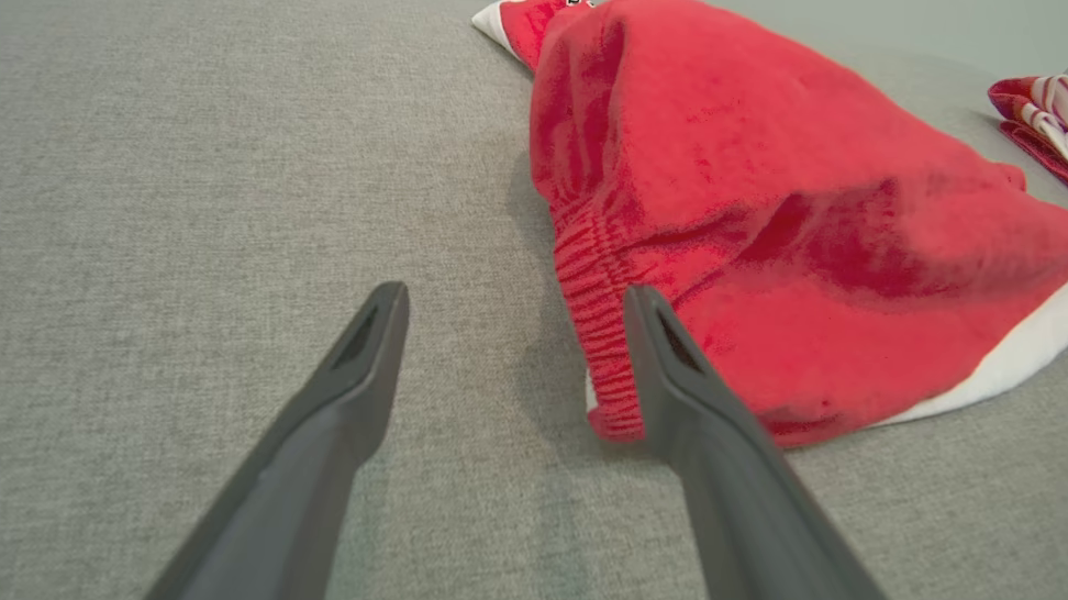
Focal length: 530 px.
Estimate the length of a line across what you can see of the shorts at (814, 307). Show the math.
True size ~ 12.2 cm
Endpoints: (810, 444), (823, 56)
Size in pixels = sqrt((823 - 810)**2 + (444 - 56)**2) = 388 px
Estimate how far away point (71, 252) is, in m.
0.158
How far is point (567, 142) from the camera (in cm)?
17.2
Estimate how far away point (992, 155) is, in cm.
32.7
